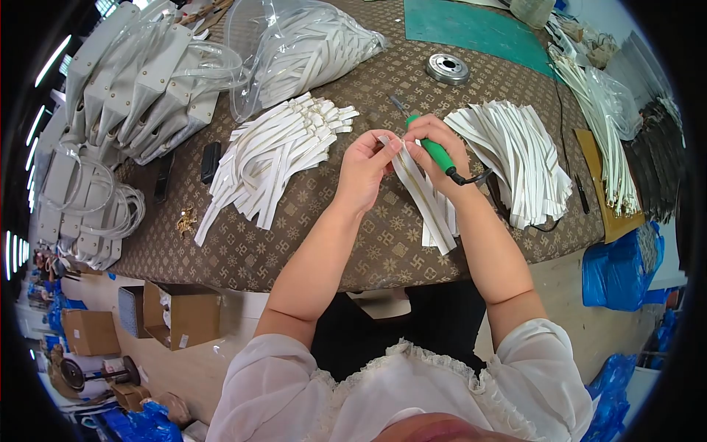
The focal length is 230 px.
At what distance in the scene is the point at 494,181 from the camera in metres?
0.37

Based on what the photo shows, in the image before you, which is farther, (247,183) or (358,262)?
(247,183)

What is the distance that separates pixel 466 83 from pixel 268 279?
2.089 ft

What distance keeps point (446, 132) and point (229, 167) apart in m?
0.43

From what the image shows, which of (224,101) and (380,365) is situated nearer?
(380,365)

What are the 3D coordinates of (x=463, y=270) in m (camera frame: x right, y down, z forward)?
(0.200, 0.089, 0.354)

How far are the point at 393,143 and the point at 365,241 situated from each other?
17.4cm

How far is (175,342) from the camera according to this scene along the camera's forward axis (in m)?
0.78

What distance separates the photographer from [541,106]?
390mm

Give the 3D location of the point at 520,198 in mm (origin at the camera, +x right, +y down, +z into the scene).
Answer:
(302, -37, 316)

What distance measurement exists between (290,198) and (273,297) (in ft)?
0.62

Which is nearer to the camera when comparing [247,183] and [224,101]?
[247,183]

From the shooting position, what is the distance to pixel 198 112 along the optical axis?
0.48 m

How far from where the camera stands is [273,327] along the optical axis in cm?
29.4

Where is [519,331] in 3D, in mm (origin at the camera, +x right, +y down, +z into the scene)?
(217, 144, 201)

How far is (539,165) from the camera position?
314 mm

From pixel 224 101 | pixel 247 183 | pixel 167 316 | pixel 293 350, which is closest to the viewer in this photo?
pixel 293 350

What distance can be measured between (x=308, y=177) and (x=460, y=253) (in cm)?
31.2

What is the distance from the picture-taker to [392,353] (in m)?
0.27

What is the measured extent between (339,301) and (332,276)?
305mm

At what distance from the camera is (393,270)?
363mm

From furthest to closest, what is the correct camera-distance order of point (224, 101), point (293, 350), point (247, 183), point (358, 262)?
point (224, 101) → point (247, 183) → point (358, 262) → point (293, 350)

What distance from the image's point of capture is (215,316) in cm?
115.7
